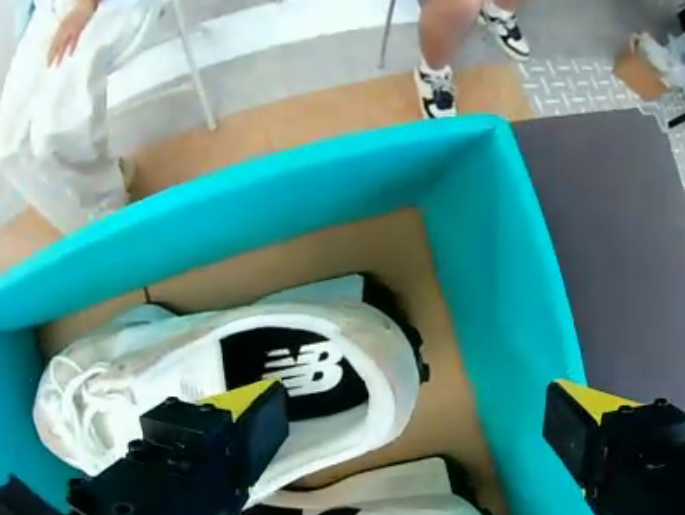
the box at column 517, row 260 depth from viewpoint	13.4 cm
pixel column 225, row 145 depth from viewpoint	103.8 cm
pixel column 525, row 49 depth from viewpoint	106.6 cm
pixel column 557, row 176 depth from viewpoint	26.9 cm
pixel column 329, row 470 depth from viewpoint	24.1 cm
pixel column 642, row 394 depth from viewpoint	25.6 cm
